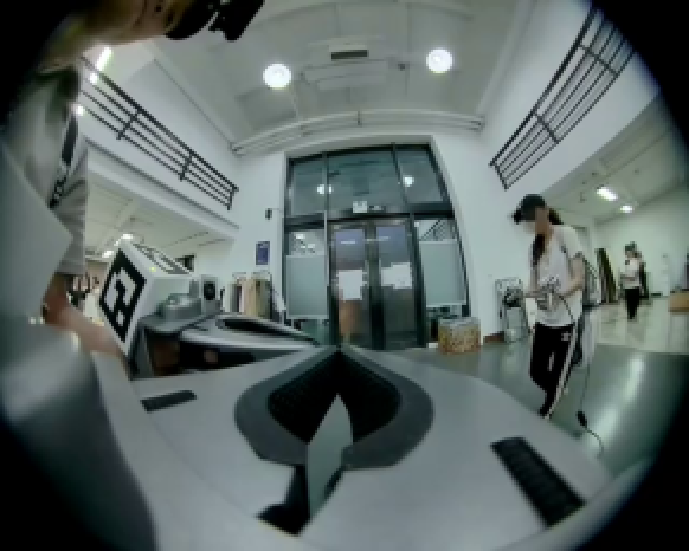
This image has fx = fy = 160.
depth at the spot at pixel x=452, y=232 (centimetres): 299
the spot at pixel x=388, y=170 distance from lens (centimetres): 341
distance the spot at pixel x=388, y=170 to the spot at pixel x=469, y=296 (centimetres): 322
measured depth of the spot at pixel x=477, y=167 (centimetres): 266
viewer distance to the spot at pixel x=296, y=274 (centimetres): 326
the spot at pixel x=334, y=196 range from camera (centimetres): 346
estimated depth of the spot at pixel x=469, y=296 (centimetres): 257
